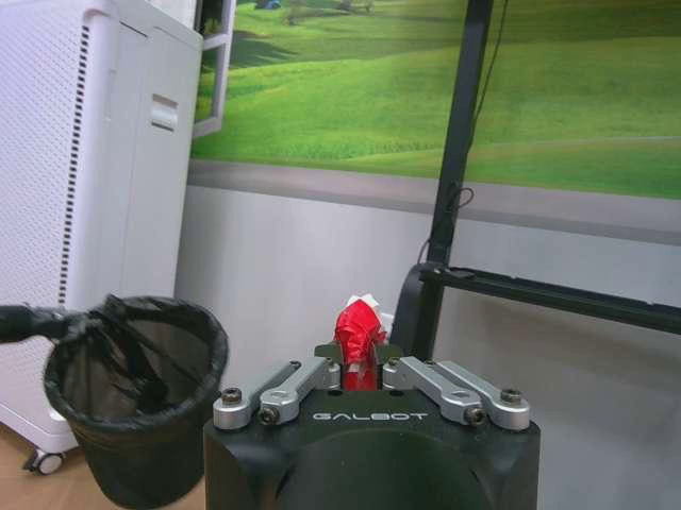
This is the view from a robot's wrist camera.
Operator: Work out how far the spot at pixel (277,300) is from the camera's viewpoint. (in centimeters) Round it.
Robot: 118 cm
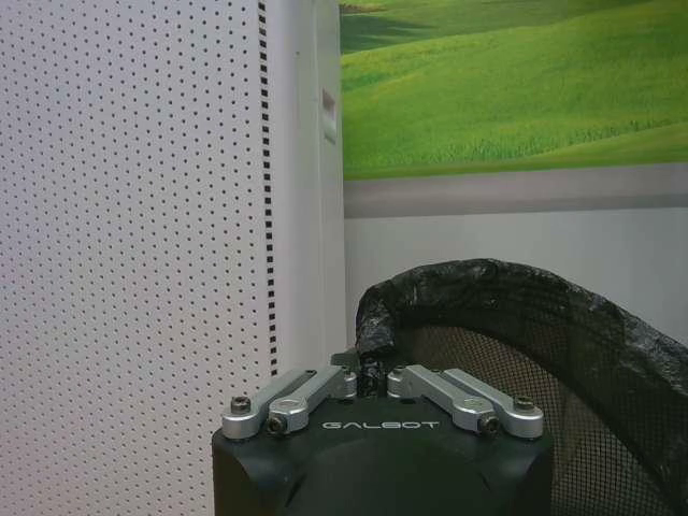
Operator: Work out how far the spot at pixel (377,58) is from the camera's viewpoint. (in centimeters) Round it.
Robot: 90 cm
